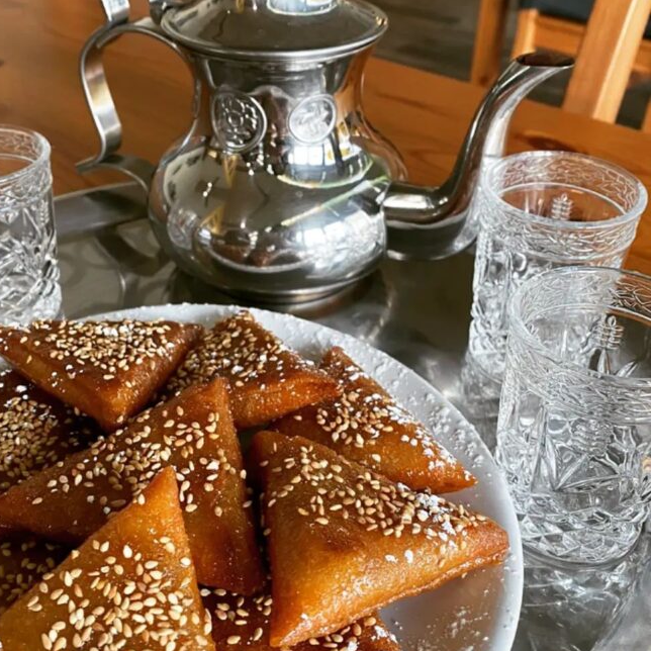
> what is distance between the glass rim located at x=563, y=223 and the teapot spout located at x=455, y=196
~4.5 centimeters
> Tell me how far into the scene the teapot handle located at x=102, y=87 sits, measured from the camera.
~52.4 centimeters
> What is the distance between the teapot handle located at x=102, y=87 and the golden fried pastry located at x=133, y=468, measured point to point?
~18.8 centimeters
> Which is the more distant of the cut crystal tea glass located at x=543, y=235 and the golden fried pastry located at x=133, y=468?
The cut crystal tea glass
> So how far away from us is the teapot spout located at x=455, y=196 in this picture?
~48.0 centimeters
